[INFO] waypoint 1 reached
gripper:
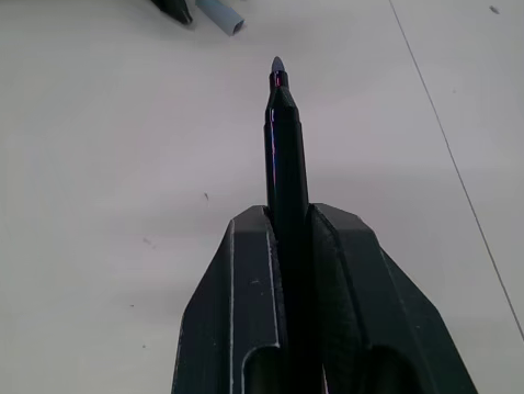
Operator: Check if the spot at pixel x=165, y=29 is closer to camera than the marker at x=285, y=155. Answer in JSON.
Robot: {"answer": false}
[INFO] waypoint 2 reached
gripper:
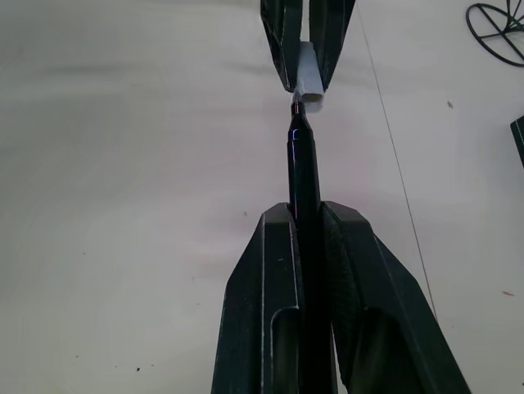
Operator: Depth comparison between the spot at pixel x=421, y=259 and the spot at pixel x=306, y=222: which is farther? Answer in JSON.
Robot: {"answer": "spot at pixel x=421, y=259"}
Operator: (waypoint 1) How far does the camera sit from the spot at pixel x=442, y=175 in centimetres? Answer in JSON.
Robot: {"answer_cm": 26.5}
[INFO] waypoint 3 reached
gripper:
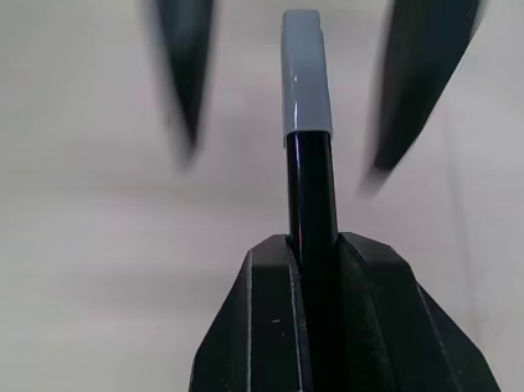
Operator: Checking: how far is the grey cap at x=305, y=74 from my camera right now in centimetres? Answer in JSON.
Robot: {"answer_cm": 10.9}
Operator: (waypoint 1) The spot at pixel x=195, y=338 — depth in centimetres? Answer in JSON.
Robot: {"answer_cm": 6.2}
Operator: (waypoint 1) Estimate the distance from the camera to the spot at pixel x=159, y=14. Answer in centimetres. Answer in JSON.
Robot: {"answer_cm": 28.1}
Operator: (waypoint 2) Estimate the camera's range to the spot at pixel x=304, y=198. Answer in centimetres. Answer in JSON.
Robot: {"answer_cm": 9.6}
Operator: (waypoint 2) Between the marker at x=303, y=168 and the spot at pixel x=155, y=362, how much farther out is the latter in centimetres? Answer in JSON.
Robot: {"answer_cm": 8.6}
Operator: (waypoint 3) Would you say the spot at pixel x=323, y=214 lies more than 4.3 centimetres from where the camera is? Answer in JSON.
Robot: {"answer": true}
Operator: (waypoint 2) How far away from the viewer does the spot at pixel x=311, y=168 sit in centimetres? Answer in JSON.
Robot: {"answer_cm": 10.0}
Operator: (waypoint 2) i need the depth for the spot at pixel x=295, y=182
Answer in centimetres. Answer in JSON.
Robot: {"answer_cm": 9.9}
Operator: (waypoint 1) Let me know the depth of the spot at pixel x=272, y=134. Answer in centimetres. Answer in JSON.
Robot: {"answer_cm": 10.1}
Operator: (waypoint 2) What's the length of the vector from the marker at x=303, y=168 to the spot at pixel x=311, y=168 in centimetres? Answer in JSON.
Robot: {"answer_cm": 0.3}
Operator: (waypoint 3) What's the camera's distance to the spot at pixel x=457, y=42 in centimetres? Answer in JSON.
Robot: {"answer_cm": 10.6}
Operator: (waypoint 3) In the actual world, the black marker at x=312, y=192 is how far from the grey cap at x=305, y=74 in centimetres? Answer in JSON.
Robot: {"answer_cm": 2.8}
